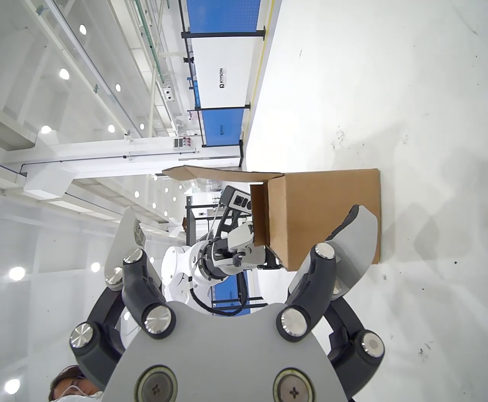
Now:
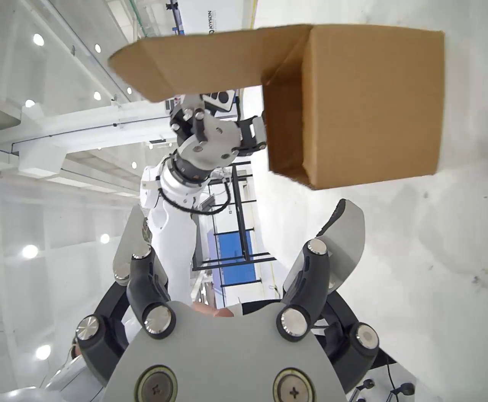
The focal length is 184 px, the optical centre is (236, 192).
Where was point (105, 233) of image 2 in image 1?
[96, 262]
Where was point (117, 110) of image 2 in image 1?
[128, 144]
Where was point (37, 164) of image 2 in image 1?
[42, 187]
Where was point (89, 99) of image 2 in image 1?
[103, 130]
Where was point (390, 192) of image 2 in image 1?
hidden
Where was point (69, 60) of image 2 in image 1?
[90, 96]
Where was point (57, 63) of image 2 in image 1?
[79, 96]
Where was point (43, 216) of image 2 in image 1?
[37, 238]
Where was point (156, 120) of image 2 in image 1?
[164, 155]
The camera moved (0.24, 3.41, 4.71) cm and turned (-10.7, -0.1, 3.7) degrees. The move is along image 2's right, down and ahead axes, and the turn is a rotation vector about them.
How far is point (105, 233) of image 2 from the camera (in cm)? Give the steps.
In image 1: (96, 262)
Lens distortion: small
Without the rotation = (96, 262) rotated by (10.7, 0.1, -3.7) degrees = (108, 233)
Disparity in x = 108 - 105 = 3 px, too small to triangulate
Depth by eye ~ 422.8 cm
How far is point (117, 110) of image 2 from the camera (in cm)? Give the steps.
In image 1: (128, 144)
Lens distortion: small
Without the rotation = (128, 144) rotated by (10.7, 0.1, -3.7) degrees = (117, 113)
Disparity in y = 113 - 110 = 3 px, too small to triangulate
Depth by eye ~ 340.9 cm
